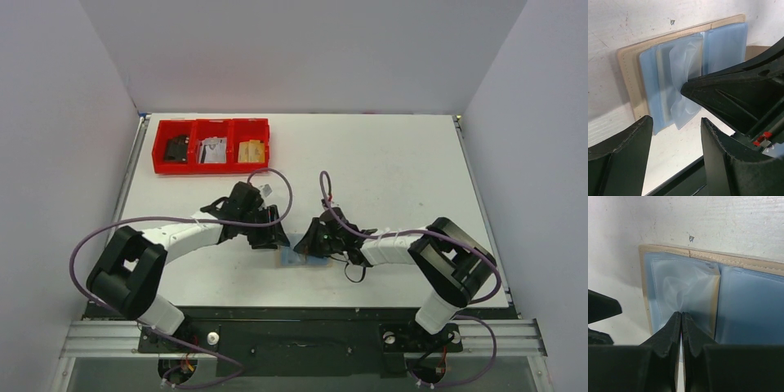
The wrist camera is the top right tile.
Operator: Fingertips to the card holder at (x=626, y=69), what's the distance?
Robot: 6.1 centimeters.
